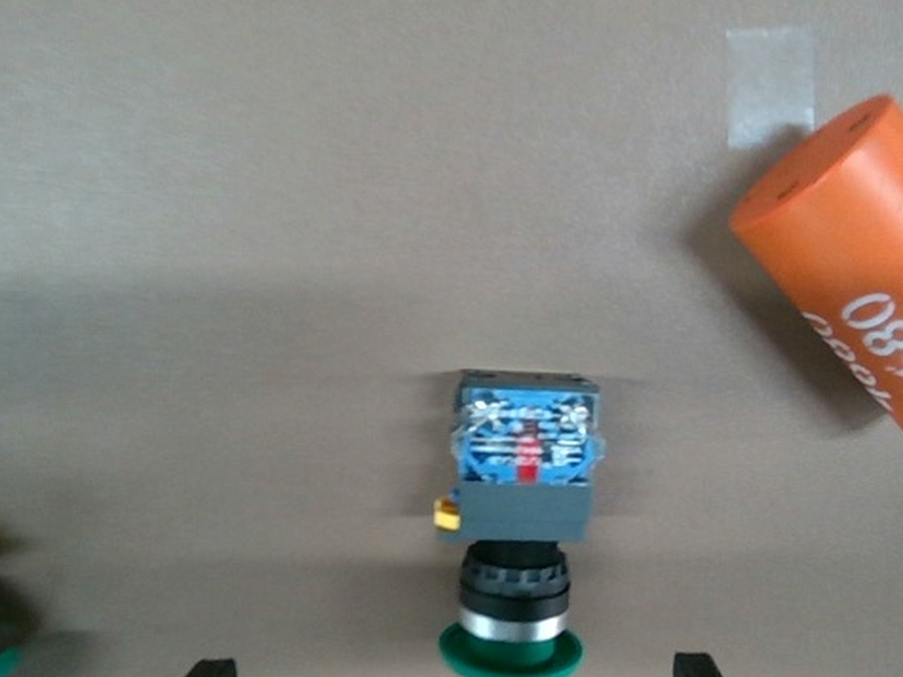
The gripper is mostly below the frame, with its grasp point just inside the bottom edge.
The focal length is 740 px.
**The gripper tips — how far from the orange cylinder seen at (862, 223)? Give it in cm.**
13.4 cm

